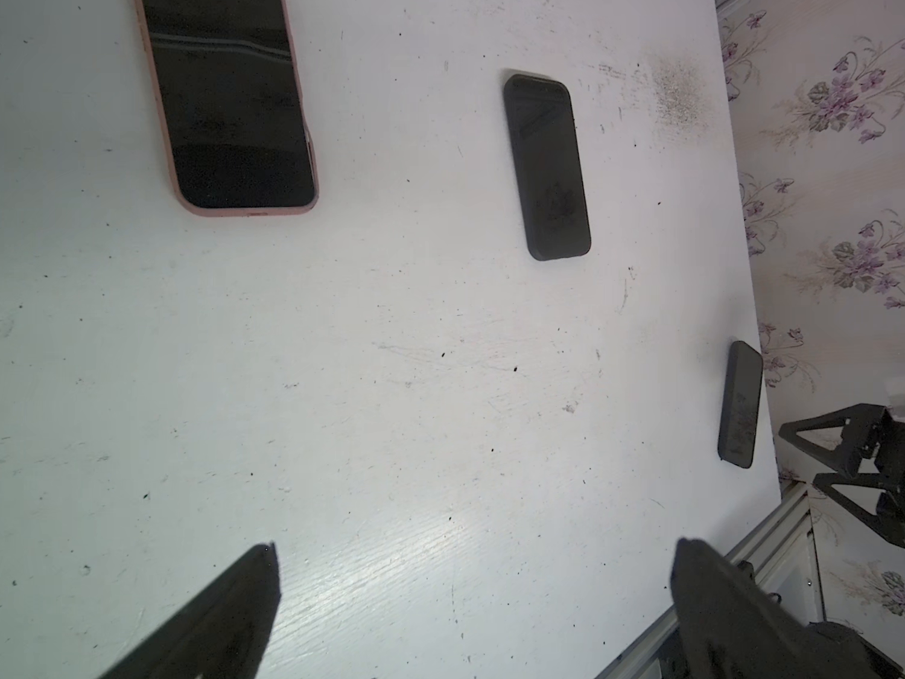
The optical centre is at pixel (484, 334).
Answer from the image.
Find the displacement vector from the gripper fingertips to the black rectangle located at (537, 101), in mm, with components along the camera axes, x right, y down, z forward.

(53, -245, 269)

